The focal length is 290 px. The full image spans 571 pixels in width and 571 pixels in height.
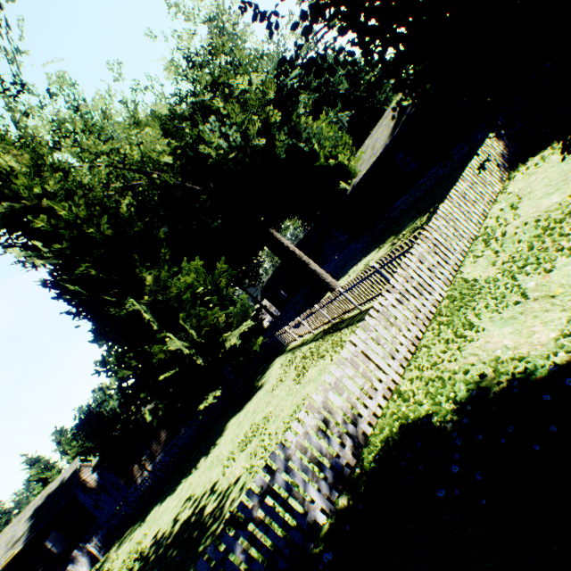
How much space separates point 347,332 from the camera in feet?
36.7

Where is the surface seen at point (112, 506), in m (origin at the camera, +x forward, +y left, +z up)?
(25.98, 15.71, -20.10)

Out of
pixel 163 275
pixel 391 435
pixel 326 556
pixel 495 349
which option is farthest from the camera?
pixel 163 275

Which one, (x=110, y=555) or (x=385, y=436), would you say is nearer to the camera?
(x=385, y=436)

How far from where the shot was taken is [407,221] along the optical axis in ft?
62.4

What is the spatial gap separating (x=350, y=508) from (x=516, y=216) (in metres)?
7.30

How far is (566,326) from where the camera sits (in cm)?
359

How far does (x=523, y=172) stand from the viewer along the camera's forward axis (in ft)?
28.5

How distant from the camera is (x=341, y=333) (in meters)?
11.6

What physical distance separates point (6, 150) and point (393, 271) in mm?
23193

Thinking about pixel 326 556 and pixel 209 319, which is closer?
pixel 326 556

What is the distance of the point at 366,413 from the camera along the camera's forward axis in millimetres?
5156

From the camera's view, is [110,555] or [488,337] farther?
[110,555]

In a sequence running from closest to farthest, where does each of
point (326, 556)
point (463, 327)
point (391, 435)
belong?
1. point (326, 556)
2. point (391, 435)
3. point (463, 327)

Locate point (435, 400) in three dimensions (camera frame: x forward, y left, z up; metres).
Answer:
(4.39, -2.31, -1.76)

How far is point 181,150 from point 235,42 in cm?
997

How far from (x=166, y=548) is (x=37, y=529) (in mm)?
20023

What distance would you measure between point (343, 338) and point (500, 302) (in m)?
6.44

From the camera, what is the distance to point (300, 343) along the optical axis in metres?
17.8

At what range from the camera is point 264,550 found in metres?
4.02

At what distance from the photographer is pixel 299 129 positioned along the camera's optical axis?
2425 centimetres

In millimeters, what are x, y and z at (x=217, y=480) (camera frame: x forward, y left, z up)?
(10570, 2527, -7218)

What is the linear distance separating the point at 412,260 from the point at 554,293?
9.53 ft
